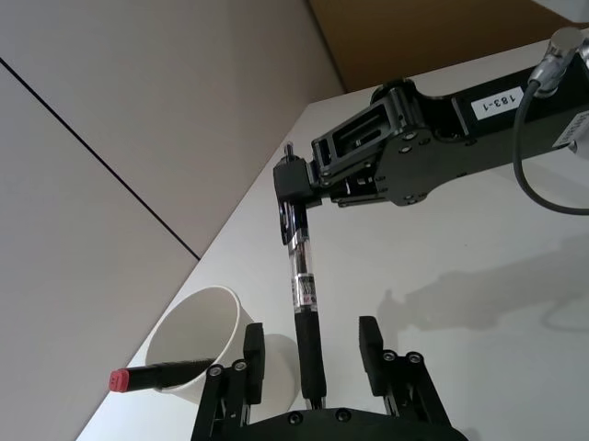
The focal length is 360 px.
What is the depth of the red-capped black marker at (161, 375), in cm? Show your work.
True span: about 1.7 cm
Opposite edges: (160, 363), (163, 387)
Apparent span = sqrt((163 - 160)^2 + (387 - 363)^2) = 24 px
Distance from the camera = focal length * true span / apparent span = 360 * 1.7 / 24 = 25.5 cm
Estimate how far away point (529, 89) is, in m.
0.14
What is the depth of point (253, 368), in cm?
15.8
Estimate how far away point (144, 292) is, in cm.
48.5
